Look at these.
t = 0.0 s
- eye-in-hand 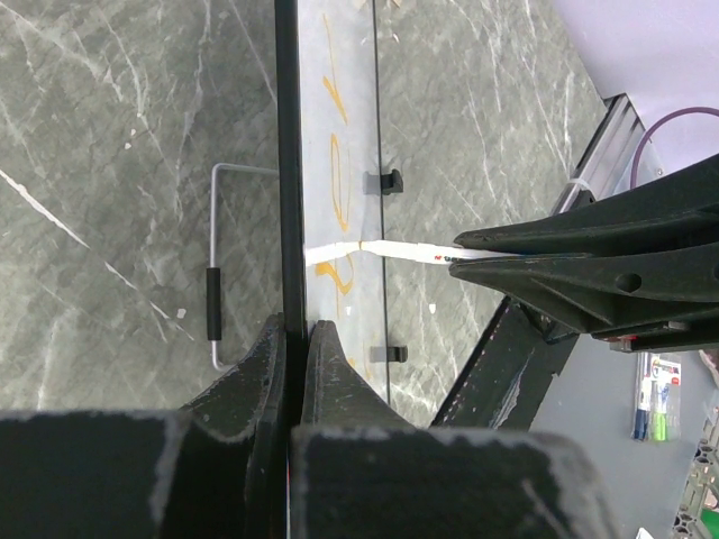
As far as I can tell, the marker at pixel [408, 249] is 25.8 centimeters from the camera.
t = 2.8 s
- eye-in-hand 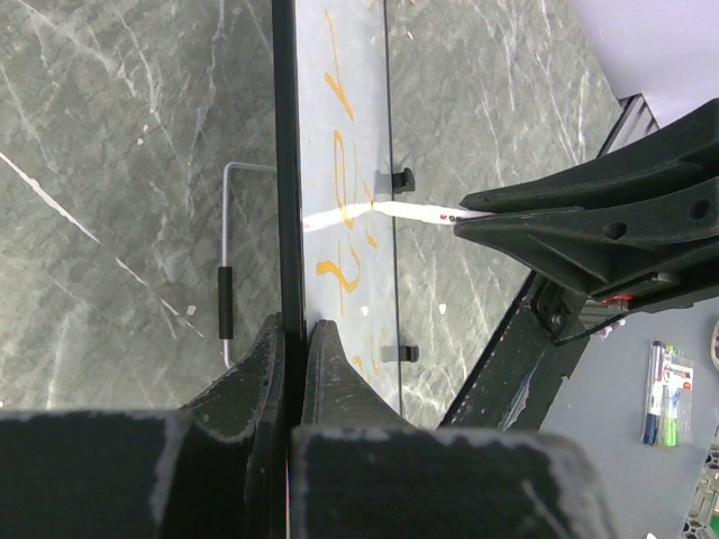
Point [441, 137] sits 48.6 centimeters from the camera.
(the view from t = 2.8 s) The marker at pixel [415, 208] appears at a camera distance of 27.4 centimeters.
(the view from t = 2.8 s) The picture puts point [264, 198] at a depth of 37.4 centimeters.
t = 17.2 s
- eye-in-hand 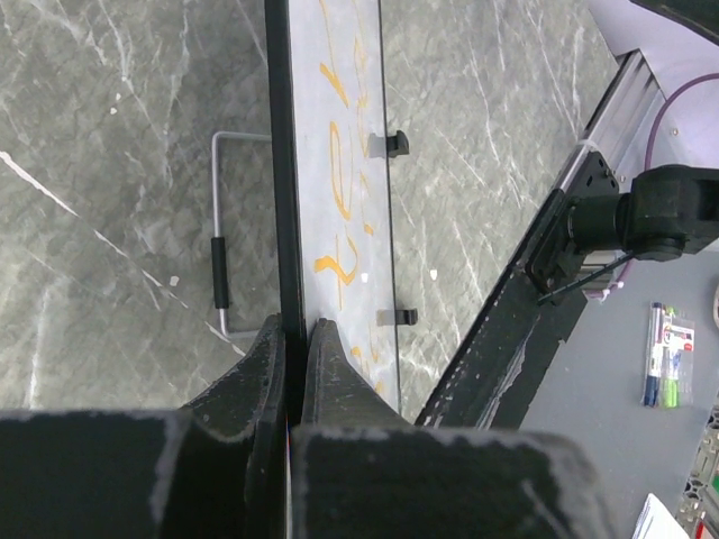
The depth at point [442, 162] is 48.2 centimeters.
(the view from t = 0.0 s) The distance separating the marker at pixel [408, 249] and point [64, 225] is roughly 21.8 centimeters.
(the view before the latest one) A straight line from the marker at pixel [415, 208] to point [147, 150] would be 19.0 centimeters long.
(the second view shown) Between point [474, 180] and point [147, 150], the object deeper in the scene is point [474, 180].
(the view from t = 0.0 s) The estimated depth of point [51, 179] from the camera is 29.3 centimeters.
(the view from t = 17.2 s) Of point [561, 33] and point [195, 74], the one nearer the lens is point [195, 74].
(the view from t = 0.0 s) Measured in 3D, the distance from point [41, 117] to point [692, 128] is 79.7 centimeters.
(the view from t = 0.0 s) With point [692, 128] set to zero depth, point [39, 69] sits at -41.9 centimeters.
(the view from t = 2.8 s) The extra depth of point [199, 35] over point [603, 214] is 12.7 centimeters.
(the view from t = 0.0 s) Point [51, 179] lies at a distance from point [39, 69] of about 6.9 centimeters.
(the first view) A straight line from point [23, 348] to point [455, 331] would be 37.3 centimeters long.
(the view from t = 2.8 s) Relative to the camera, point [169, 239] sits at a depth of 33.1 centimeters.
